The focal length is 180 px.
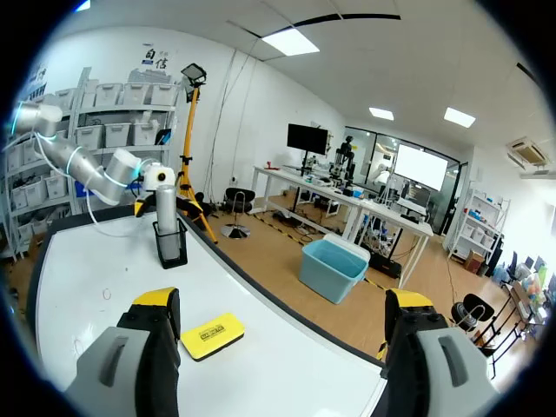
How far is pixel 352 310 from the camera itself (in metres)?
1.301

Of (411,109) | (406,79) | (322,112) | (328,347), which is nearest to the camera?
(328,347)

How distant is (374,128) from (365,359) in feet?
19.880

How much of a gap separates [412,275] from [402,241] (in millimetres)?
1396

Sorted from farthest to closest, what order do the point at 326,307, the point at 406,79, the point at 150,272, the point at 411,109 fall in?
the point at 411,109 > the point at 406,79 > the point at 326,307 > the point at 150,272

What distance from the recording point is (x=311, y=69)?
255.4 cm

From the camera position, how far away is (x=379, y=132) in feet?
15.495

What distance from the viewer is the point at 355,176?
552.0cm

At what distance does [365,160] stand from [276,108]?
3.445 m

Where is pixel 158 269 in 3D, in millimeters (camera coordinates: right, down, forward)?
(-304, 140, 359)

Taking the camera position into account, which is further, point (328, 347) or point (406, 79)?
point (406, 79)

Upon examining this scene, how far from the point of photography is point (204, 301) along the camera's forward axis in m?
0.321

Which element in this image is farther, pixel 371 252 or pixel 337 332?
pixel 371 252

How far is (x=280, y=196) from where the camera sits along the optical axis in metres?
4.039

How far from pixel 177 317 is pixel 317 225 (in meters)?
2.519

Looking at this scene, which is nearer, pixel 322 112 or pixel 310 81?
pixel 310 81

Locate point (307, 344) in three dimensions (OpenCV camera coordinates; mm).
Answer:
(45, 243, 273)

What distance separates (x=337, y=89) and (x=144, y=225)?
4.237 meters

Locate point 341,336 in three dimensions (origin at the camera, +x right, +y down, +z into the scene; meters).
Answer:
(0.426, 0.889, 1.047)

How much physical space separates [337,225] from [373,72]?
276.1 centimetres

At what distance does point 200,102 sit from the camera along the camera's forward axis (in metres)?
2.045

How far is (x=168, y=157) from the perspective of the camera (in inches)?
68.81

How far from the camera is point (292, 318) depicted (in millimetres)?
331
